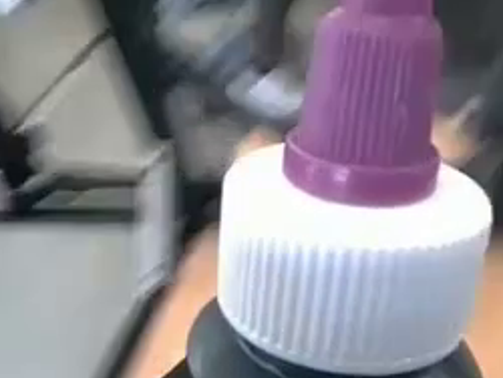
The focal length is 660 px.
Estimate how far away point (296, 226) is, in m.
0.059
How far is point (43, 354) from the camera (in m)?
1.889
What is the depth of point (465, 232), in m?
0.062
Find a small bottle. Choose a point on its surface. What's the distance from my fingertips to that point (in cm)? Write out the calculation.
Where the fingertips would meet: pixel (309, 368), depth ≈ 10.9 cm
Small bottle: pixel (337, 374), depth ≈ 6.4 cm
Forward = object depth − fingertip depth = 6.4 − 10.9 = -4.5 cm
Right of the fingertips ≈ -0.2 cm
Down from the fingertips ≈ -0.7 cm
Total distance = √(forward² + right² + down²) = √((-4.5)² + (-0.2)² + (-0.7)²) = 4.6 cm
